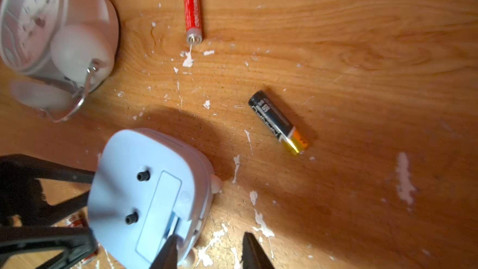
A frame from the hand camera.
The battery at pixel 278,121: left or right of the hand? With the gripper as reference, the battery at pixel 278,121 sits to the right.
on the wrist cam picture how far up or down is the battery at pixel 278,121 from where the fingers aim In the gripper's frame, the battery at pixel 278,121 sits relative to its pointing line, up or down, at 43 millimetres up.
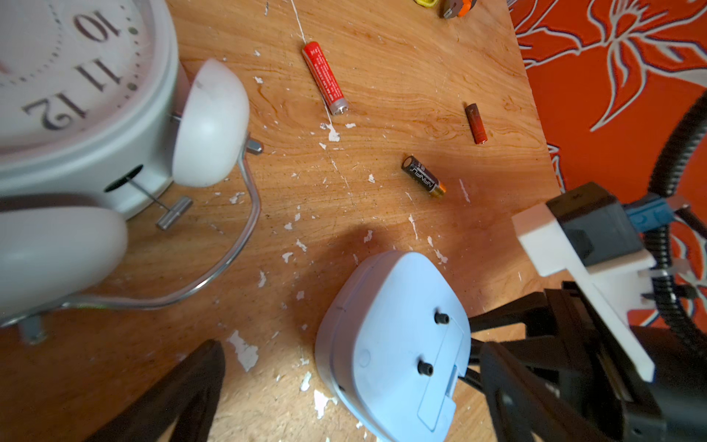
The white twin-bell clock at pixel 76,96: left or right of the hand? With the gripper as reference, the white twin-bell clock at pixel 76,96 sits to the left.
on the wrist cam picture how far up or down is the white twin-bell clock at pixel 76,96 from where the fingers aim In the gripper's frame, the white twin-bell clock at pixel 76,96 sits relative to its pointing line, up or down, at 84 millimetres up.
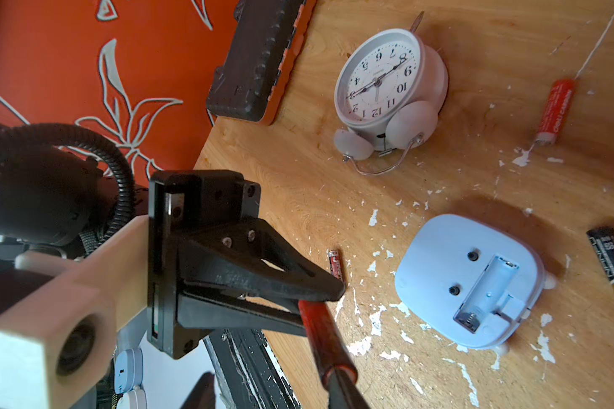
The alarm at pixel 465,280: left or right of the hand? With the gripper as reference, the alarm at pixel 465,280 sits to the right.
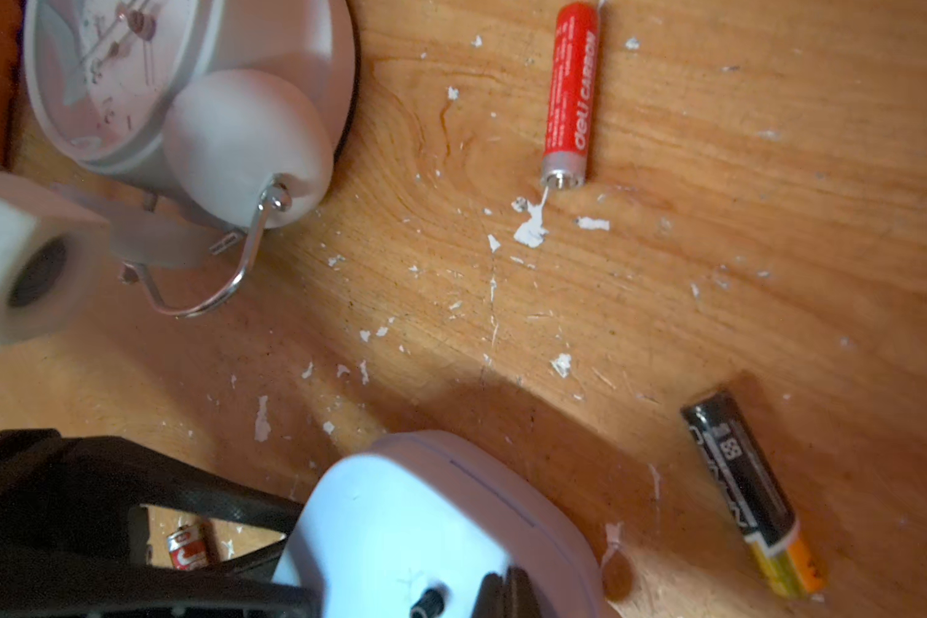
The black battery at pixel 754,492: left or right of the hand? With the gripper as reference, the black battery at pixel 754,492 sits to the right.
